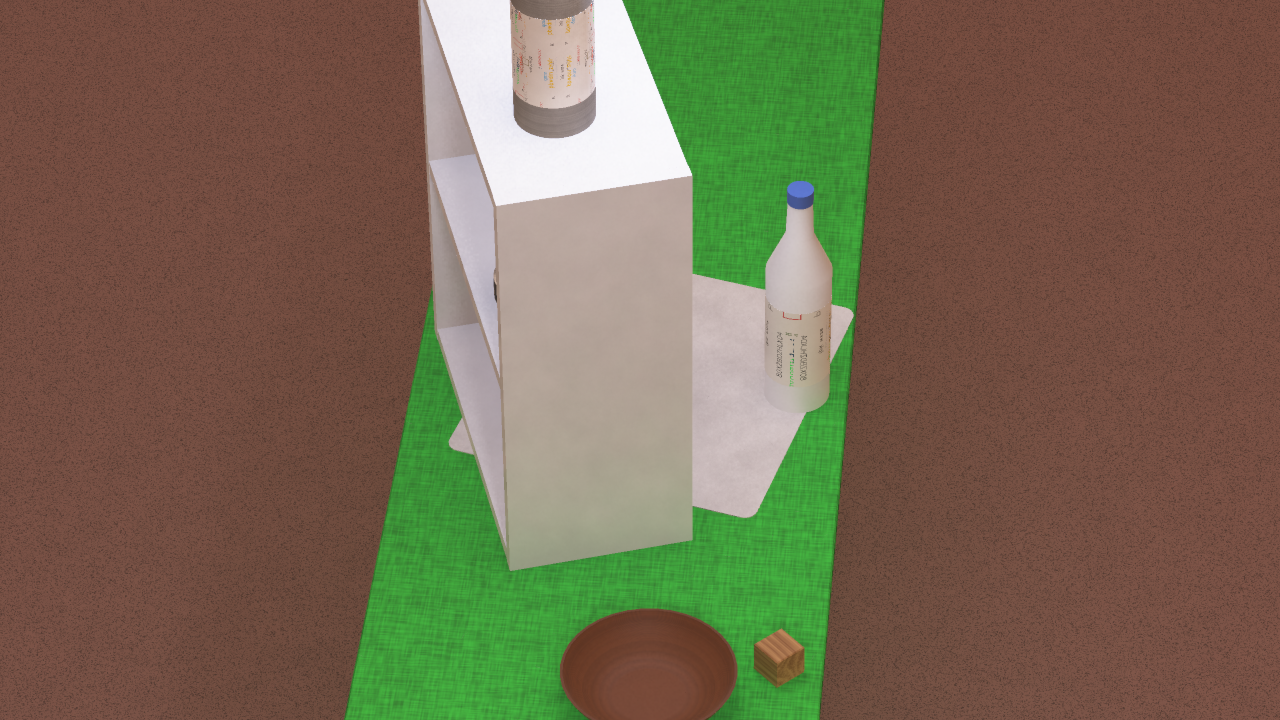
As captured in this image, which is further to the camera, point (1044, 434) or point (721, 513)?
point (1044, 434)

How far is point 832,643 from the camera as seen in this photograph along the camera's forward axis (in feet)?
19.16

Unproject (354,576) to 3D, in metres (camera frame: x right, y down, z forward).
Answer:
(-0.382, 0.289, 5.944)

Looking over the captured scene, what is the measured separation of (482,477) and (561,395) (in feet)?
0.95

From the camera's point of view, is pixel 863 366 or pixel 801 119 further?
pixel 863 366

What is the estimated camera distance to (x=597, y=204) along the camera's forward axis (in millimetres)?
4638

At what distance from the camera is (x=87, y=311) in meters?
6.37

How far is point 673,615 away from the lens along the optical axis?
483.7cm

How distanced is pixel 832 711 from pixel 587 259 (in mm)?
1239

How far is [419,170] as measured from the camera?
6604 mm

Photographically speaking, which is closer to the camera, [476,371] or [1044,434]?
[476,371]

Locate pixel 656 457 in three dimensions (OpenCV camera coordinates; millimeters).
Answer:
(18, 107, 4889)

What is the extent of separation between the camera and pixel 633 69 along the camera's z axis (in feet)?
15.69

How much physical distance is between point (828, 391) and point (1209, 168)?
159.6 centimetres

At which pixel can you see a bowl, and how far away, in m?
(648, 667), 4.827 m

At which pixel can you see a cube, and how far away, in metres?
(779, 658), 4.786 metres

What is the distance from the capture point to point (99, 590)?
5.93m

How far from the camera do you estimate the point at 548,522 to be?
491.4 centimetres

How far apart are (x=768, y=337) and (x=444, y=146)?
43.0 centimetres
